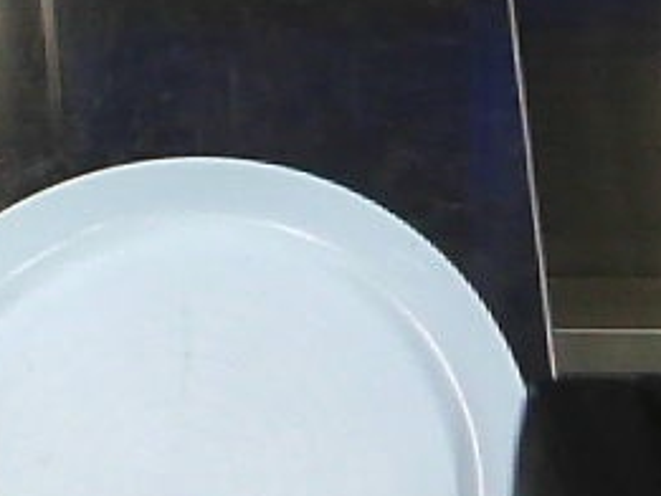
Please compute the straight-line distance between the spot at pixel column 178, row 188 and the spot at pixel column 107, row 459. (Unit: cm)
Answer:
approx 8.2 centimeters
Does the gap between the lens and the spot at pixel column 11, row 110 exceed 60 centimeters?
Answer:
nope
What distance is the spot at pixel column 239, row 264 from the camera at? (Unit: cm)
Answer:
Roughly 36.9 centimeters from the viewpoint.
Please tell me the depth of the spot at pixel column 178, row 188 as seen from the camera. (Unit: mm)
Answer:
About 371 millimeters.
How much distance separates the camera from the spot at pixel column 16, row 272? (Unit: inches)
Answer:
Estimated at 14.3 inches.
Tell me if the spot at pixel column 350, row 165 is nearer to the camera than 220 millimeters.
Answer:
nope
